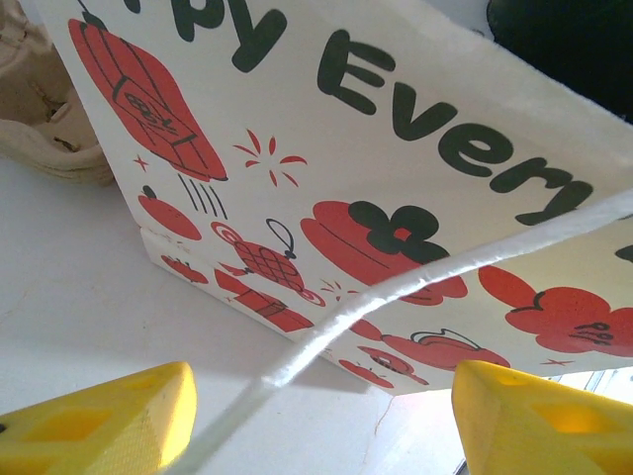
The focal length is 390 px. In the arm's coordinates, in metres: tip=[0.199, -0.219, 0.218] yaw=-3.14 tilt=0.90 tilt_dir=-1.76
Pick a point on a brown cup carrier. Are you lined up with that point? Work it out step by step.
Brown cup carrier: at (43, 116)
Where the gripper would land if it went straight down: (258, 402)
Gap right in the image ~ -0.173 m
Gap up in the image ~ 0.193 m
Image right, in the arm's axes = (cos(yaw), sin(yaw)) = (cos(-3.14), sin(-3.14)) = (-1.000, -0.002)
Image up, in the arm's axes = (-sin(yaw), cos(yaw)) = (0.002, -1.000)
Move = gap right * image right + gap up * image up = -0.173 * (-1.000, -0.002) + 0.193 * (0.002, -1.000) = (0.173, -0.193) m
New position = tip + move = (0.199, -0.219) + (0.173, -0.193) = (0.372, -0.412) m
Distance to move = sqrt(0.173**2 + (-0.193)**2) = 0.259 m
Lined up (within 0.02 m)? 0.259 >= 0.02, so no
